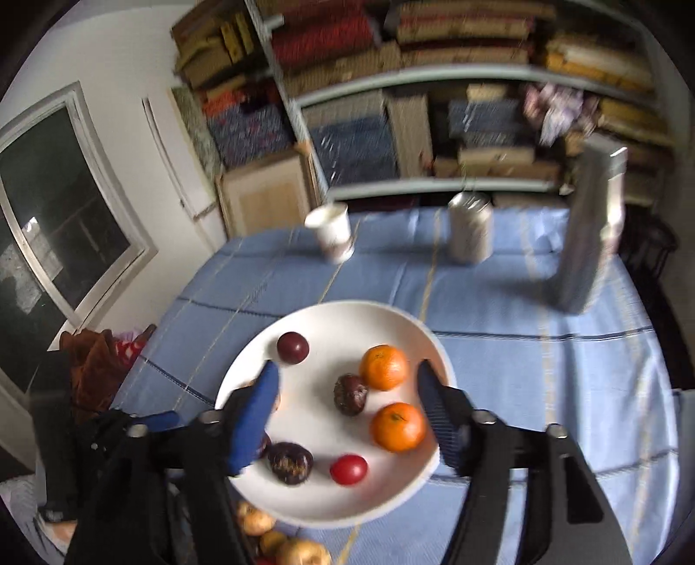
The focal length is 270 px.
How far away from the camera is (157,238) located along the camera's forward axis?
1.125 m

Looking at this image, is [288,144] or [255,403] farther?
[288,144]

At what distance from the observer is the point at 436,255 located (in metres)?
0.407

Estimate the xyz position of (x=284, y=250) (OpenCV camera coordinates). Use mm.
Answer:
(-139, -98, 553)

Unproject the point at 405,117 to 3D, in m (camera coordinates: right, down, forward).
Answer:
(0.243, -0.781, 0.967)

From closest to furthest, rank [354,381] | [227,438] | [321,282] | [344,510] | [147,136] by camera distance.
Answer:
[227,438] → [344,510] → [354,381] → [321,282] → [147,136]

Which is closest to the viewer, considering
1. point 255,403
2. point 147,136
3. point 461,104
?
point 255,403

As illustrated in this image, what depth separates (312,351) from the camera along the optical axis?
12.75 inches

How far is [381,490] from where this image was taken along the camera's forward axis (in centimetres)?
17.7

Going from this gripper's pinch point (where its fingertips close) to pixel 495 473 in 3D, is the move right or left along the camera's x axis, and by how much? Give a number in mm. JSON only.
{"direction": "right", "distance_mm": 36}

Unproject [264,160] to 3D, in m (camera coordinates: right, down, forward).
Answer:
(-0.454, -0.724, 1.247)

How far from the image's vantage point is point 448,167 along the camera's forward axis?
1.038 metres

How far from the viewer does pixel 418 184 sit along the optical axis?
3.771 feet

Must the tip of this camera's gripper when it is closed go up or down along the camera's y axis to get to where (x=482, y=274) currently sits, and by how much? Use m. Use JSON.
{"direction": "up", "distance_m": 0.069}

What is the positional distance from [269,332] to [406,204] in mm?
1103

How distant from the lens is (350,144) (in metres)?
1.119

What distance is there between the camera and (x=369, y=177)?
48.13 inches

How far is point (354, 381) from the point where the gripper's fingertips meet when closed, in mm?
121

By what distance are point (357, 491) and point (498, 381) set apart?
17.5cm

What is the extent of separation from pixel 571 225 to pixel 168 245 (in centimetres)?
157.4

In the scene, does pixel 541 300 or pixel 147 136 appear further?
pixel 147 136

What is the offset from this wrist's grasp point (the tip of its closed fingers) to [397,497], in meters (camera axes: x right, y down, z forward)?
(0.035, 0.115, 0.029)

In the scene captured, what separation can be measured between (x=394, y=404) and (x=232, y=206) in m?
1.515

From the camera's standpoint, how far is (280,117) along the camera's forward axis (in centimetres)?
112.4

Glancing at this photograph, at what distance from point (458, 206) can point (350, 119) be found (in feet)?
3.238

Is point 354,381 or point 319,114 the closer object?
point 354,381

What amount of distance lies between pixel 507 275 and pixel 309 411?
315mm
